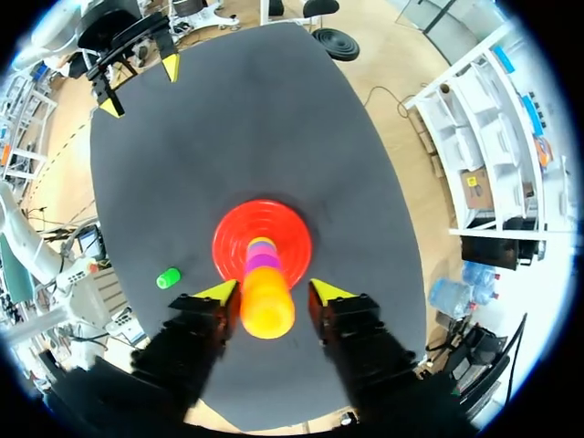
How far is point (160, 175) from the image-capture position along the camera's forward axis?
329 mm

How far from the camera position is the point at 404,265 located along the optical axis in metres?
0.35

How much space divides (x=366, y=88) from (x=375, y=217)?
1288mm

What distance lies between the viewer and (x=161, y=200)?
1.076ft

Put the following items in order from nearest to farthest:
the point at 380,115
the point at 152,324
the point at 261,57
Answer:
1. the point at 152,324
2. the point at 261,57
3. the point at 380,115

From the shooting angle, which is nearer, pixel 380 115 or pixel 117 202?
pixel 117 202

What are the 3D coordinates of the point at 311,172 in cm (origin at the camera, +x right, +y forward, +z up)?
(5.5, 34.4, 7.3)

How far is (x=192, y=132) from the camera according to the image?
1.098 feet

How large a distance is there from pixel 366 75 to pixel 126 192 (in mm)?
1644

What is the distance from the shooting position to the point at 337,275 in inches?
13.45

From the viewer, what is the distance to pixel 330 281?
1.117 ft

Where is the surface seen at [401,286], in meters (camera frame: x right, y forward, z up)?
(0.267, 0.348, -0.165)

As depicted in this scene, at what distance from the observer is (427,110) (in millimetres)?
962

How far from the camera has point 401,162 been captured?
1107 mm

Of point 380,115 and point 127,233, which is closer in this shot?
point 127,233

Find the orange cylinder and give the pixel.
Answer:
[266, 311]

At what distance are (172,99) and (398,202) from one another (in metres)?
0.55

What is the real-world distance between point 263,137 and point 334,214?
195 mm
